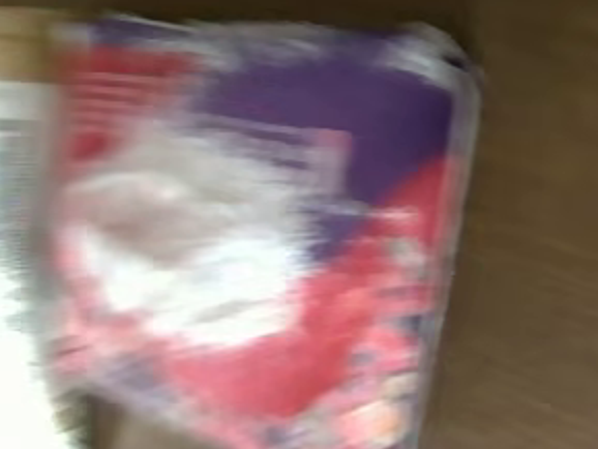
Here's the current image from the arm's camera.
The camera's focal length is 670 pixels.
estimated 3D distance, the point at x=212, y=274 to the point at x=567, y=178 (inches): 4
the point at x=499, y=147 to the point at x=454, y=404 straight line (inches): 3
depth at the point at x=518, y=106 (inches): 8
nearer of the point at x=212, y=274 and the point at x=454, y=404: point at x=212, y=274
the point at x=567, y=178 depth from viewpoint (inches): 8
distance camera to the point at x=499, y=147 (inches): 8
